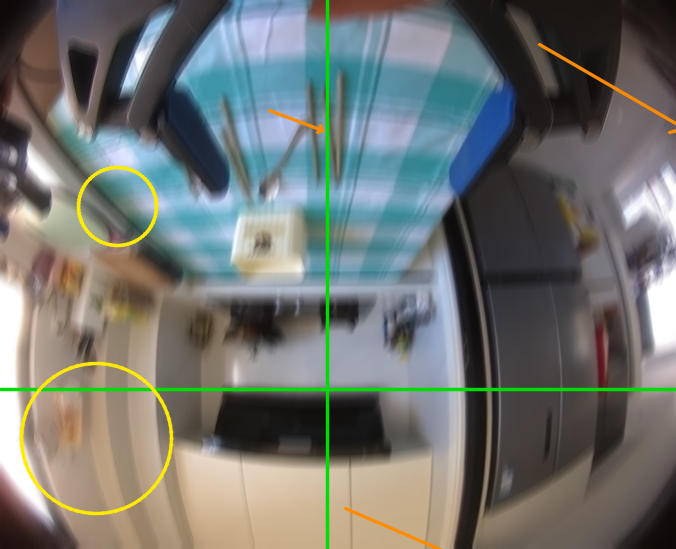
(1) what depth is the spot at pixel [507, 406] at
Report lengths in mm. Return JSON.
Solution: {"value_mm": 778}
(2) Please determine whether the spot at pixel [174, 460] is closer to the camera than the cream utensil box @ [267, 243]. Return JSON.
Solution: {"value": false}
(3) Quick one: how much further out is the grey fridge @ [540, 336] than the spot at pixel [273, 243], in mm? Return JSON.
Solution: {"value_mm": 346}
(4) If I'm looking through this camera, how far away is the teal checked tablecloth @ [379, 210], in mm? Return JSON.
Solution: {"value_mm": 601}
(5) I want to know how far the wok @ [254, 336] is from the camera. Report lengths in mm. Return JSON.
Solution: {"value_mm": 1093}
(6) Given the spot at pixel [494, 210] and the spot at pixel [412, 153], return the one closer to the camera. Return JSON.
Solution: {"value": "spot at pixel [412, 153]"}
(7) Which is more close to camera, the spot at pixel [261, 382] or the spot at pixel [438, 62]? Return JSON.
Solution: {"value": "spot at pixel [438, 62]"}
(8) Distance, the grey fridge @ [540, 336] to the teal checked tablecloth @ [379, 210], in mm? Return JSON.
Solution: {"value_mm": 969}
